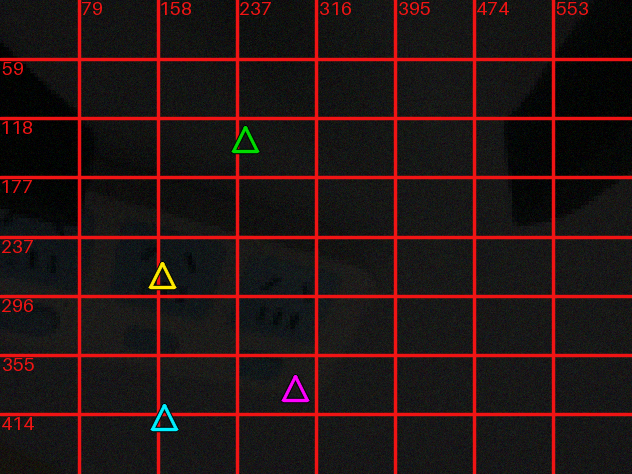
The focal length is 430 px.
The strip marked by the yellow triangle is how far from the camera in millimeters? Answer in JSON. {"result_mm": 152}
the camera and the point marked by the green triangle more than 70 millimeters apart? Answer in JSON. {"result": true}
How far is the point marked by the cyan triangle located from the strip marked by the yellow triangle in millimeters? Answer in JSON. {"result_mm": 113}
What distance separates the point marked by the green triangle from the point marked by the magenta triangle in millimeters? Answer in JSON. {"result_mm": 104}
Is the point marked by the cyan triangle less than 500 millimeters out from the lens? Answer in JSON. {"result": true}
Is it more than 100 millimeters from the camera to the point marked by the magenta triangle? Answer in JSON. {"result": true}
